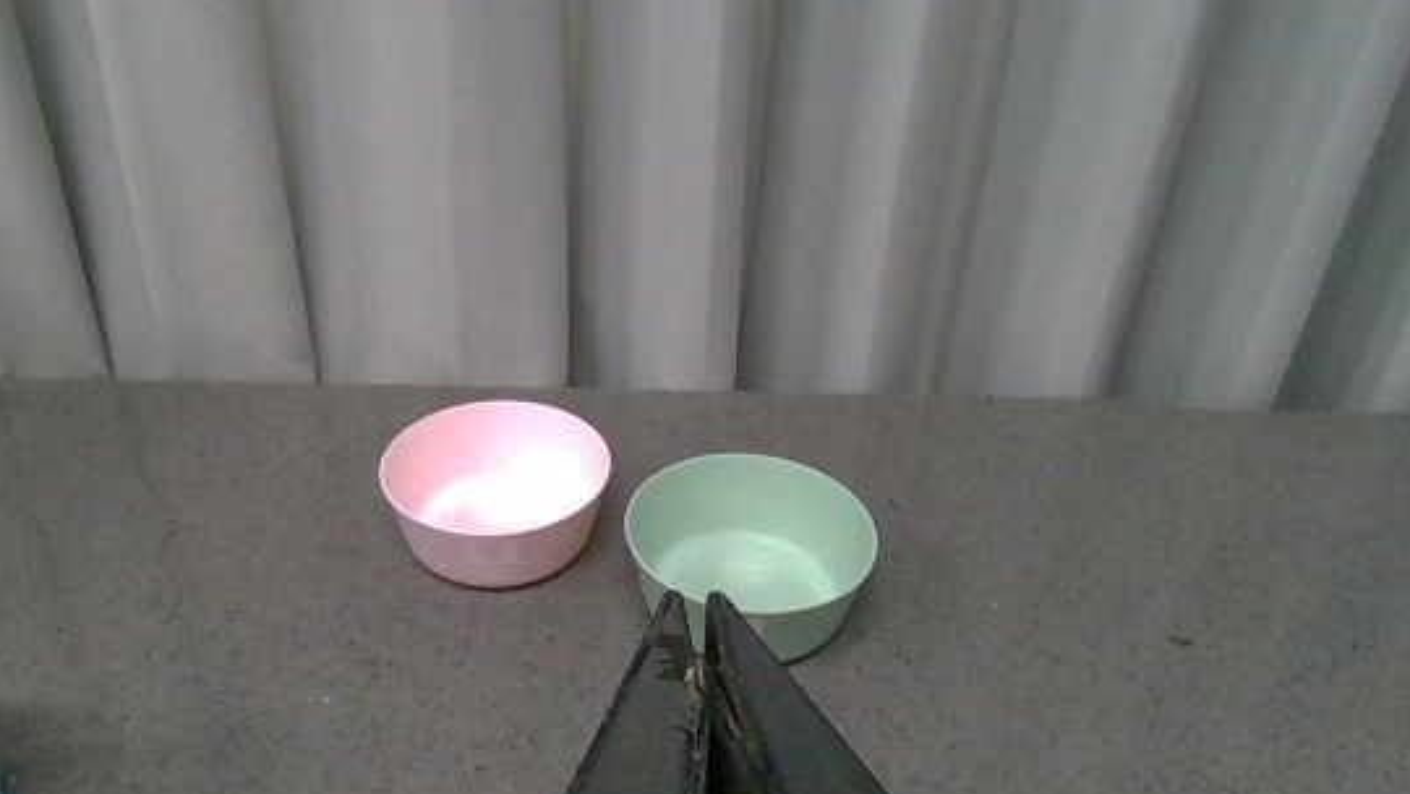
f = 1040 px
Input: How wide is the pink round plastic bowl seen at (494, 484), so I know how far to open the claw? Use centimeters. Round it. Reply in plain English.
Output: Somewhere near 11 cm.
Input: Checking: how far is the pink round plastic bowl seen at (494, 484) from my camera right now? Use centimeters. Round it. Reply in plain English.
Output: Approximately 59 cm.
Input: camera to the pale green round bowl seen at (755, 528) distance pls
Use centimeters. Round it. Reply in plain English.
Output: Somewhere near 55 cm.
